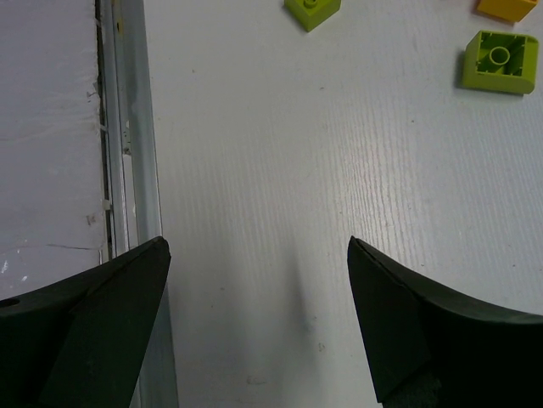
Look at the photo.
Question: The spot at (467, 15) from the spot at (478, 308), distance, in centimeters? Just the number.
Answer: 26.5

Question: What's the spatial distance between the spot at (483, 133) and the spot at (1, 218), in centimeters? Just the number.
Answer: 37.2

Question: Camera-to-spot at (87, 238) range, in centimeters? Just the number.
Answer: 24.9

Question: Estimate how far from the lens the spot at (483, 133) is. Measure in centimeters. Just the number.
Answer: 24.1

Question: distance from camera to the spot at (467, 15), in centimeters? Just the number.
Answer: 25.2

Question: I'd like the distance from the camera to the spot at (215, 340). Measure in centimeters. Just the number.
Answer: 23.8

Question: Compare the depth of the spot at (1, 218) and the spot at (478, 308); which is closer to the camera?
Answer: spot at (478, 308)

